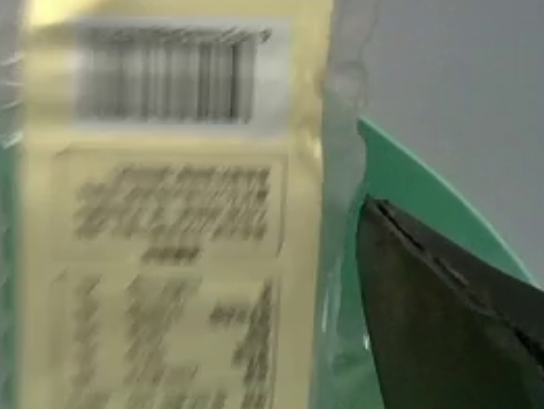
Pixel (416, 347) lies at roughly 0.122 meters from the camera.
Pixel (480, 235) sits 0.248 meters from the camera.
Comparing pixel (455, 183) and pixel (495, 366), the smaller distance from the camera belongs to pixel (495, 366).
